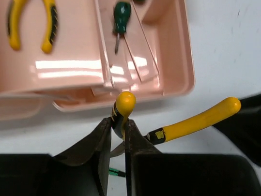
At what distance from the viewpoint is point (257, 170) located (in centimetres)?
42.7

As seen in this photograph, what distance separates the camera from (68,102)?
27.5cm

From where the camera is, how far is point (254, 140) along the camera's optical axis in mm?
210

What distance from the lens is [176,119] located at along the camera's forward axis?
400 millimetres

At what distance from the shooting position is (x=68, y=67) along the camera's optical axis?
24.1 cm

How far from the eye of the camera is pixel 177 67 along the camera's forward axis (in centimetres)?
33.0

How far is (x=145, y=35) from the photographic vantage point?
388 mm

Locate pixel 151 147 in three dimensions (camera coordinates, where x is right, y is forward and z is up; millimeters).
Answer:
(10, 88, -23)

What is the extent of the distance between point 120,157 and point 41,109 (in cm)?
17.8

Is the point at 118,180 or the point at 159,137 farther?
the point at 118,180

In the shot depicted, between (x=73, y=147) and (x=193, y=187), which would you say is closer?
(x=193, y=187)

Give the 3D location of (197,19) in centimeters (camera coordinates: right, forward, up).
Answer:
(14.7, 42.0, 17.2)

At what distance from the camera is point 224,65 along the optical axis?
1.395 feet

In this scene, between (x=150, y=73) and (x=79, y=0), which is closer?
(x=79, y=0)

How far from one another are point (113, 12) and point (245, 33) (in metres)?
0.305

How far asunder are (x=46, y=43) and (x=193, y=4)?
0.337 m

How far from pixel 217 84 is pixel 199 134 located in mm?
116

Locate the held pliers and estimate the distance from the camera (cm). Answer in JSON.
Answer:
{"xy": [187, 124], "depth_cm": 16.2}
